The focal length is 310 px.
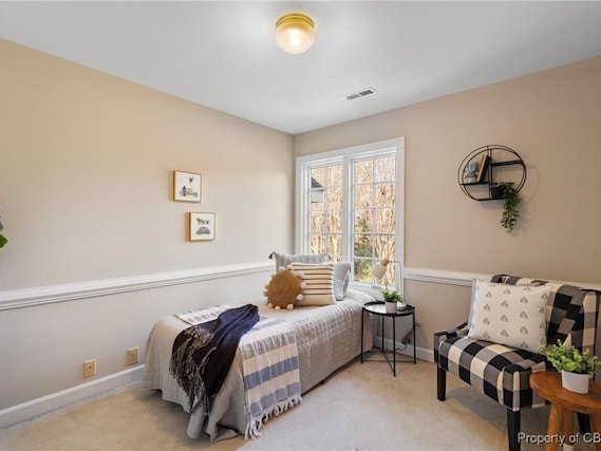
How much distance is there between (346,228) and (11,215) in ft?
9.76

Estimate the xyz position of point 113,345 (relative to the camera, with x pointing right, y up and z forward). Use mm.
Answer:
(-1494, -961, 2459)

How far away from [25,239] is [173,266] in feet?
3.58

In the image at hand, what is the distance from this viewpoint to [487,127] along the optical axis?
2.72 m

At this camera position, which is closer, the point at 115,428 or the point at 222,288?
the point at 115,428

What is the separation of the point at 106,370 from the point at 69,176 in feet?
4.97

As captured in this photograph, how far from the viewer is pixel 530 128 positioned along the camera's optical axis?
8.26ft

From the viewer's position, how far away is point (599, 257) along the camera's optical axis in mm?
2256

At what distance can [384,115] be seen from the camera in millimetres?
3334

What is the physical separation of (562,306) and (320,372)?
5.72ft

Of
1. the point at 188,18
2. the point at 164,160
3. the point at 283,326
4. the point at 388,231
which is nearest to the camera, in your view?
the point at 188,18

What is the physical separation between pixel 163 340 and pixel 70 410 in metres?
0.78

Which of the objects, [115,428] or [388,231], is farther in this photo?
[388,231]

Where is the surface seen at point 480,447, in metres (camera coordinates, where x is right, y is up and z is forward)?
(1.04, -1.29, 1.84)

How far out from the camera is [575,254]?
2341 millimetres

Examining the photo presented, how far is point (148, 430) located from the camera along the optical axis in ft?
6.43

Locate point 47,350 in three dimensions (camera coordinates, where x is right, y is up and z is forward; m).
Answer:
(-1.78, -0.87, 2.15)

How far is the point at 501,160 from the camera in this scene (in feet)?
8.69

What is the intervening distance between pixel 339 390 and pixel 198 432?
1.11m

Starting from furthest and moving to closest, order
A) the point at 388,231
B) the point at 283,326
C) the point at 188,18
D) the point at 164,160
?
1. the point at 388,231
2. the point at 164,160
3. the point at 283,326
4. the point at 188,18

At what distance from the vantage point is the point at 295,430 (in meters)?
1.98

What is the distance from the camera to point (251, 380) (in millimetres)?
1958
